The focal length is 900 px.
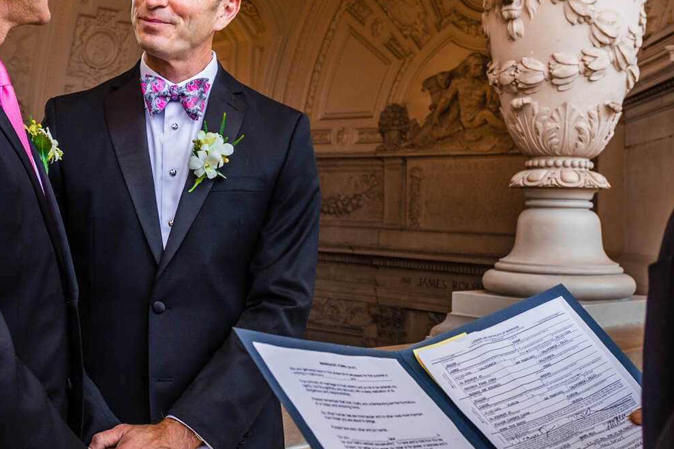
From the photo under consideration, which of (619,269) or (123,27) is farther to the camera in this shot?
(123,27)

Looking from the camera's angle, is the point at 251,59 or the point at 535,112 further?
the point at 251,59

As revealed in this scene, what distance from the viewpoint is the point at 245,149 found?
2.15m

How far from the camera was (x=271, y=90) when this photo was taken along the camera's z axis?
1505cm

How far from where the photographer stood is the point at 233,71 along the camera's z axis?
49.7 ft

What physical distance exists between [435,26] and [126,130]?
11919mm

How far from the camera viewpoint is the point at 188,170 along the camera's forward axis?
2.12m

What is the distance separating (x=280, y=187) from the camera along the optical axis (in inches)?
85.2

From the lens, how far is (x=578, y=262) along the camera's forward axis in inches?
134

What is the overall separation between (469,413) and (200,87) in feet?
4.48

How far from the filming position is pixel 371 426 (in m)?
1.00

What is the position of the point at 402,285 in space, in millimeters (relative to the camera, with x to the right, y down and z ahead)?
(961, 882, 13451)

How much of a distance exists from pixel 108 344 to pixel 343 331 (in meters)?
12.2

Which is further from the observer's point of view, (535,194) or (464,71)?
(464,71)

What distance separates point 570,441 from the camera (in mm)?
1104

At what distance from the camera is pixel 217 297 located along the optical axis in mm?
2076

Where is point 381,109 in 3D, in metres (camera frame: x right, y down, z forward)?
(0.70, -1.83, 14.25)

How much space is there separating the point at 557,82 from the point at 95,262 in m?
1.85

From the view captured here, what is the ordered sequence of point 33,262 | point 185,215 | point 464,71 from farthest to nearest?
point 464,71 > point 185,215 > point 33,262

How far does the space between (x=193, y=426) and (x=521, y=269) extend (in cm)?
182

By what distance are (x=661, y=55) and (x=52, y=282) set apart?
194 inches

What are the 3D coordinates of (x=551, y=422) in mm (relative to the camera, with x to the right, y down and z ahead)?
(255, 233, 1104)

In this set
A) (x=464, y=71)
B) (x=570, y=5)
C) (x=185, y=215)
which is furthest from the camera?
(x=464, y=71)
